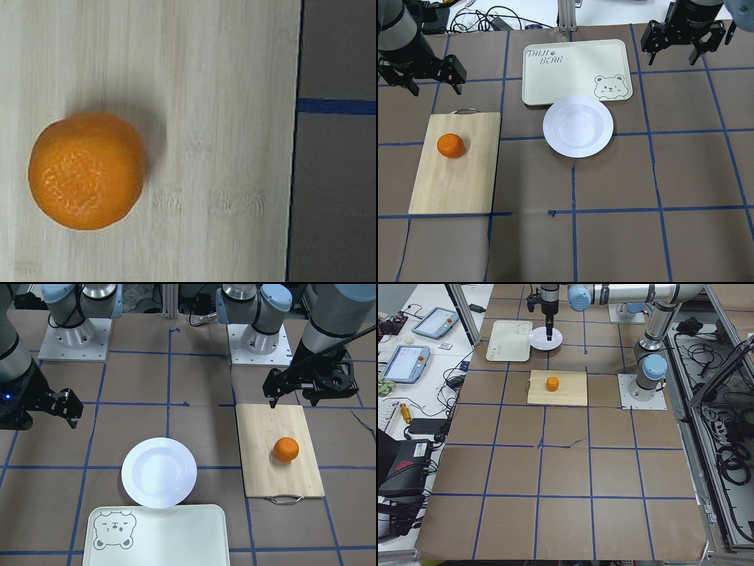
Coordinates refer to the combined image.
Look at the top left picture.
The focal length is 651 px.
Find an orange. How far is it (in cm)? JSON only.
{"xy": [87, 172], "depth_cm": 38.0}
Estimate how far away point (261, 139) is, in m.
0.437
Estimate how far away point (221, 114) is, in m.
0.438
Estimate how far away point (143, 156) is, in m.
0.410
